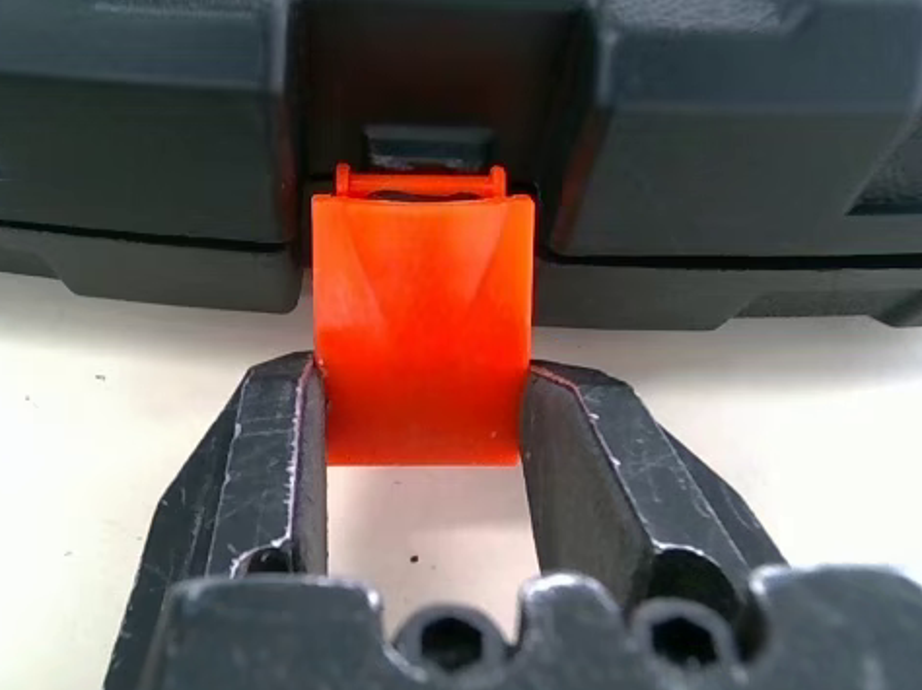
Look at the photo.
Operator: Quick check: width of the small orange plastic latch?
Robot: 28 millimeters.
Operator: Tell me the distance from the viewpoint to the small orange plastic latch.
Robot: 96 millimeters.
